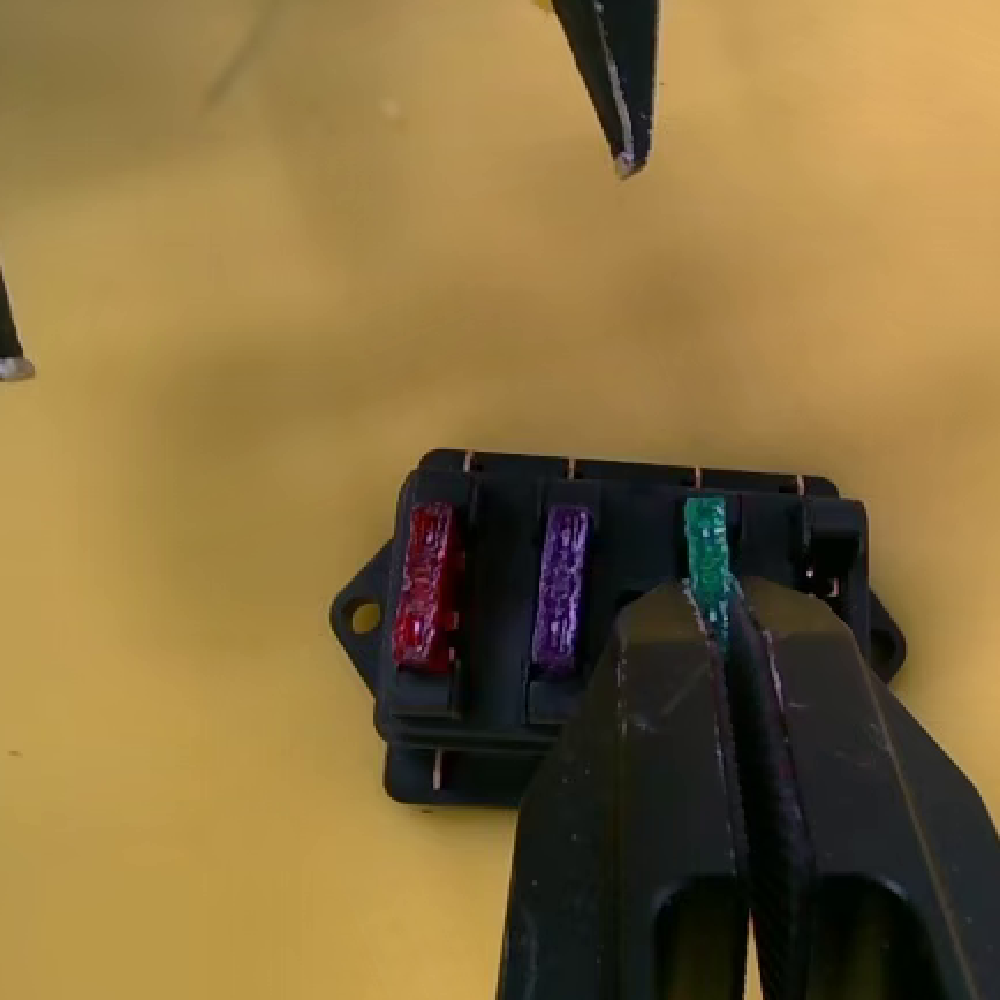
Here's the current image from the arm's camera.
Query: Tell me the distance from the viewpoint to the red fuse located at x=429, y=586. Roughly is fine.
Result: 11 centimetres
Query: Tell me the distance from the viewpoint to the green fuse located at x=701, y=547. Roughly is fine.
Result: 11 centimetres
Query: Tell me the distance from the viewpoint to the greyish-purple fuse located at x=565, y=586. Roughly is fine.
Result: 12 centimetres
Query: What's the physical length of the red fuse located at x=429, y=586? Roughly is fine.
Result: 2 centimetres
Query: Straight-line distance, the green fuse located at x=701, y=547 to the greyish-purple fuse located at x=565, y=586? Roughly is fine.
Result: 2 centimetres
